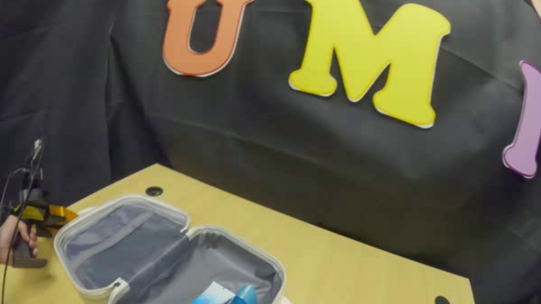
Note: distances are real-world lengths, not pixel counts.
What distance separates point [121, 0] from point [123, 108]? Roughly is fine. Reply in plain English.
My estimate is 50 cm.

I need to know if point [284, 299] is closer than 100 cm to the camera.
yes

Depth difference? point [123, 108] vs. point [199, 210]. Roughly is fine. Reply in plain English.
Depth difference is 27 cm.

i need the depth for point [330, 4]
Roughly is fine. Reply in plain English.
About 60 cm.

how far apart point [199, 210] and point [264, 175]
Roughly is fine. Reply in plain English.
It's about 21 cm.

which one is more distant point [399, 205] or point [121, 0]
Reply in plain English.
point [121, 0]

